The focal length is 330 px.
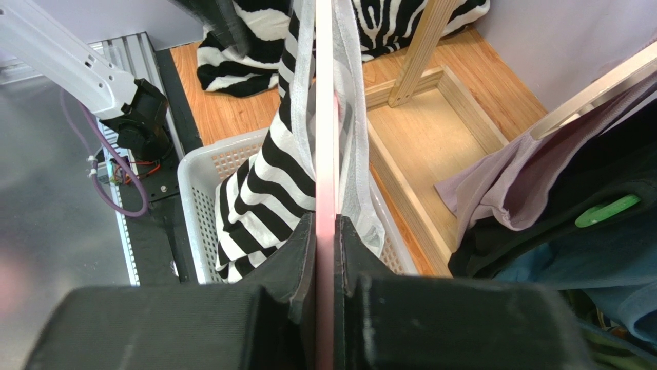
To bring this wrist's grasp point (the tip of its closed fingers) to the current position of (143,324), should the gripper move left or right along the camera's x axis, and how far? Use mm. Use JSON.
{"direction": "left", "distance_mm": 17}

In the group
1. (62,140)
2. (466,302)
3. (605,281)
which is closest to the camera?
(466,302)

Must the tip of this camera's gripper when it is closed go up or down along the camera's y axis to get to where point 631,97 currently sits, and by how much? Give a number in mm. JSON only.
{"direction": "up", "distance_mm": 71}

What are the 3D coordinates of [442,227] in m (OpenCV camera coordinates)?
(0.206, 0.077, 0.576)

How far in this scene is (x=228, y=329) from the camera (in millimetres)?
31

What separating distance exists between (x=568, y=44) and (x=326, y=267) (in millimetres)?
770

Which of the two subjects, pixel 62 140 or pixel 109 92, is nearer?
pixel 109 92

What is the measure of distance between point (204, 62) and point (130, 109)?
268 mm

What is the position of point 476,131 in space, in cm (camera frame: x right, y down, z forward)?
(30.3, -10.5, 65.8)

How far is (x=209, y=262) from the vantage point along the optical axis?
44.0cm

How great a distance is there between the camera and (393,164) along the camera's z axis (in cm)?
57.0

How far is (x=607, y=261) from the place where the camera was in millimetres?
318

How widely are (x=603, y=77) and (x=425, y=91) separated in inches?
22.59

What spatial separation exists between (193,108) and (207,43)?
0.473ft

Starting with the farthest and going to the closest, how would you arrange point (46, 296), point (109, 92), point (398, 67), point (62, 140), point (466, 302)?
point (398, 67), point (62, 140), point (46, 296), point (109, 92), point (466, 302)

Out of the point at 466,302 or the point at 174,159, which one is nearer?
the point at 466,302

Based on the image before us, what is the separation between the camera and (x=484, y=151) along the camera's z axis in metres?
0.65

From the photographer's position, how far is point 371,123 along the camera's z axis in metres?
0.66

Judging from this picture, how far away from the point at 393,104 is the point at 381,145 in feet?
0.45

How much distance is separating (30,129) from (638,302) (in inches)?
34.73

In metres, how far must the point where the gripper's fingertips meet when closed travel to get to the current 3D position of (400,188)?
0.43

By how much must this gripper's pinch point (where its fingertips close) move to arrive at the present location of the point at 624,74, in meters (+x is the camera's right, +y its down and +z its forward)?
(0.141, -0.068, 0.004)

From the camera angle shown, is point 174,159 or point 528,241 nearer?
point 528,241

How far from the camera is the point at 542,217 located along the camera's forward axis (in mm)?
302

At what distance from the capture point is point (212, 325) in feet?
0.10

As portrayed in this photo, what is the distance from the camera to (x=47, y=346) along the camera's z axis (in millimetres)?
31

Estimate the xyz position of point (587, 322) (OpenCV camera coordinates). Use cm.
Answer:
(26.8, 14.1, 33.3)
